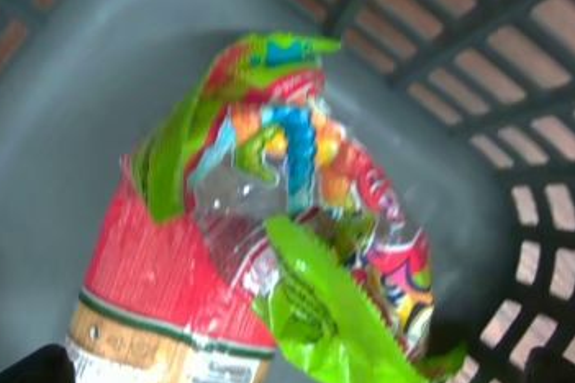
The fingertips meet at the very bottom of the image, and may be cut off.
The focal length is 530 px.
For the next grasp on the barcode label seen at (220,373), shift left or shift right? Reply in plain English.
Relative to the end effector, the barcode label seen at (220,373) falls on the left.
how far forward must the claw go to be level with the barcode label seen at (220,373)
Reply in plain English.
Along the gripper's pointing direction, the barcode label seen at (220,373) lies ahead of the fingertips by 0.090 m.
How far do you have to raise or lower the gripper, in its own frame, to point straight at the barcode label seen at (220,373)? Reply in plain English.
In gripper coordinates, the vertical correction needed to align with the barcode label seen at (220,373) is 0.091 m down.
